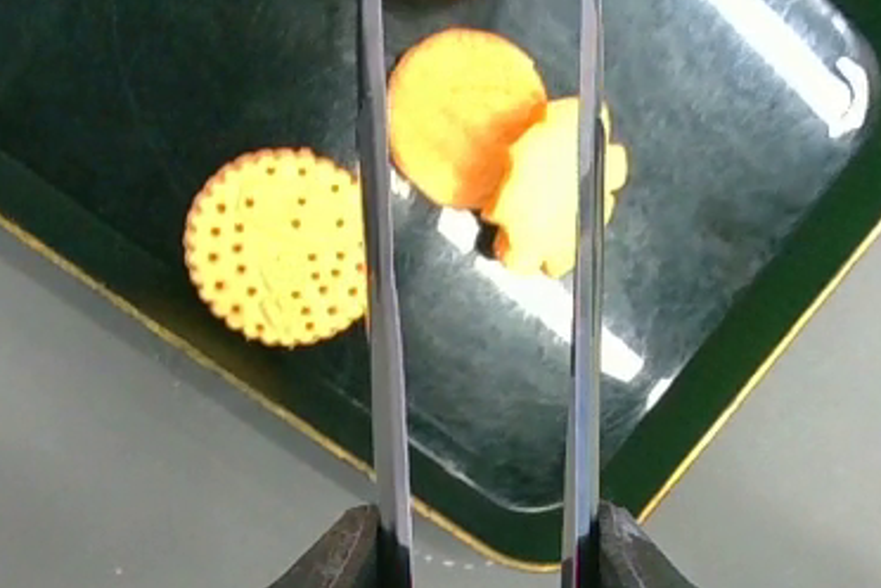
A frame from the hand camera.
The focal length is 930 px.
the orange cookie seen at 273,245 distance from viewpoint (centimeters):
22.4
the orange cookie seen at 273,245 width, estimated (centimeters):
4.2
